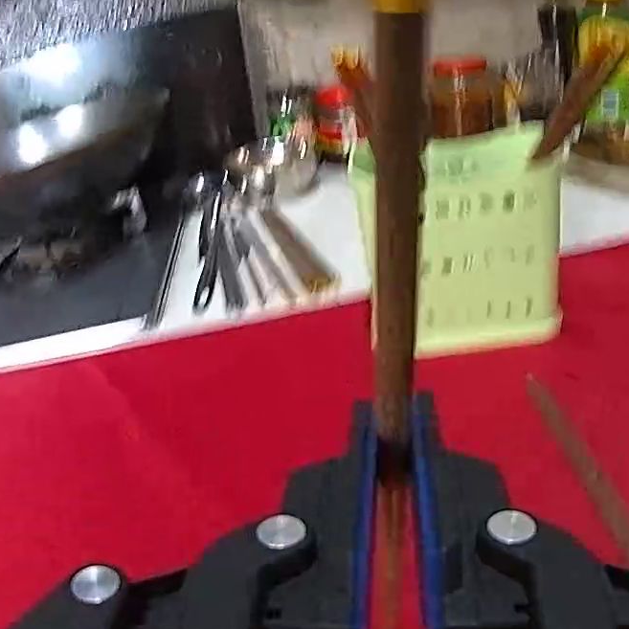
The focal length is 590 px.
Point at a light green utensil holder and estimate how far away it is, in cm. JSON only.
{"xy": [491, 206], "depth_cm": 37.8}
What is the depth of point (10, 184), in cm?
47.2
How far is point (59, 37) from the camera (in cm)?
71.9
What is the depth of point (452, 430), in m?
0.35
